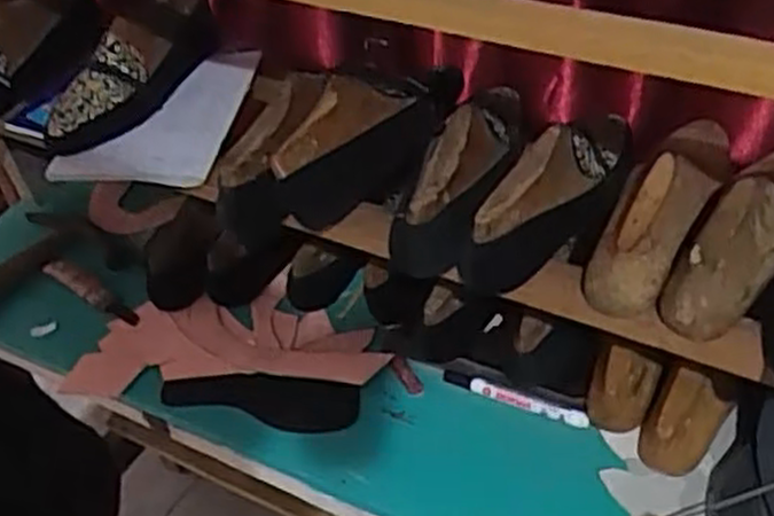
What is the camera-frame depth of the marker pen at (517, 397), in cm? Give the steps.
Edges: (443, 374), (590, 423)
Actual size parallel to the image plane ≈ 15.0 cm
Apparent size = √((590 - 443)² + (423 - 374)²) = 155 px
Focal length ≈ 900 px
Depth = focal length × actual size / apparent size = 900 × 15.0 / 155 = 87.1 cm
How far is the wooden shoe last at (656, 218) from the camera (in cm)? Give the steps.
Edges: (714, 120), (599, 312)
Actual size parallel to the image plane ≈ 18.0 cm
Apparent size = √((714 - 599)² + (312 - 120)²) = 224 px
Depth = focal length × actual size / apparent size = 900 × 18.0 / 224 = 72.3 cm
